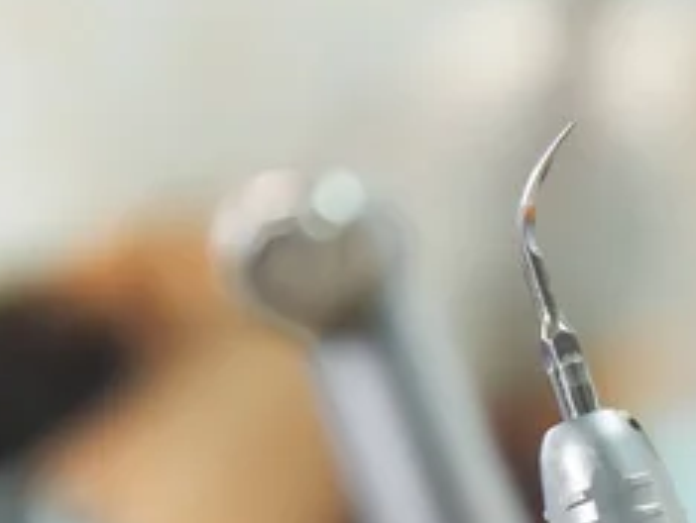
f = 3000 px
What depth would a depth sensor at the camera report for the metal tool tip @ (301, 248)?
244mm

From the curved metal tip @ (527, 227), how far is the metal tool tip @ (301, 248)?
32mm

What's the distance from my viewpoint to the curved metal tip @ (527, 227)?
218mm

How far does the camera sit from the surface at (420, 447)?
236mm

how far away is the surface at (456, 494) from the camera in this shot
234mm

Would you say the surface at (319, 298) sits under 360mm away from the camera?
yes

